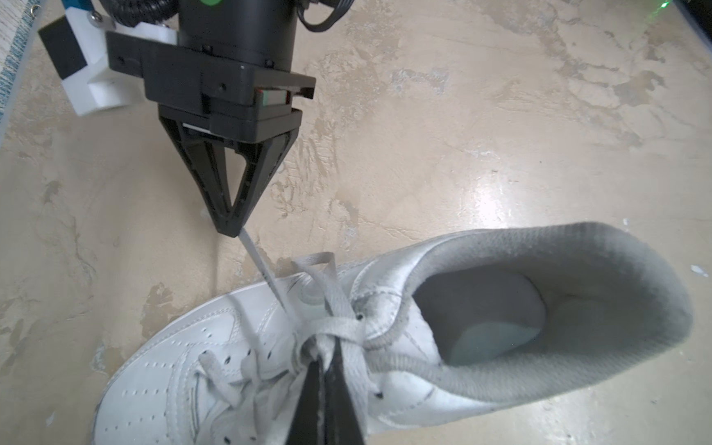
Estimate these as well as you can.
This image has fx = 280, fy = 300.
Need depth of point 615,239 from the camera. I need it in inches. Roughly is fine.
I'd say 4 in.
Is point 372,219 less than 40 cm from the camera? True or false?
True
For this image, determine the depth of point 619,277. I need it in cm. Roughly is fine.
It's roughly 11 cm from the lens.
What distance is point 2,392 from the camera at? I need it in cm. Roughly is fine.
I'd say 18 cm.
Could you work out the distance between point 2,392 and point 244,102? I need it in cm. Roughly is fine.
Approximately 29 cm.
